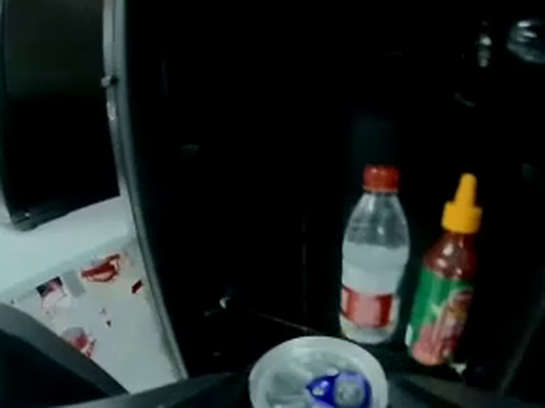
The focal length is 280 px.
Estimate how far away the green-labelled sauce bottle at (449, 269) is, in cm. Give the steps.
Real size ≈ 4.6 cm
Edges: (421, 262), (474, 275)
Size in the image = √((474 − 421)² + (275 − 262)²) = 55 px
Distance = focal length × real size / size in the image = 280 × 4.6 / 55 = 23.4 cm
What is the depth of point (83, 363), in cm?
10.1
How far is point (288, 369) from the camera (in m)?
0.101
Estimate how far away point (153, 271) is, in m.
0.262
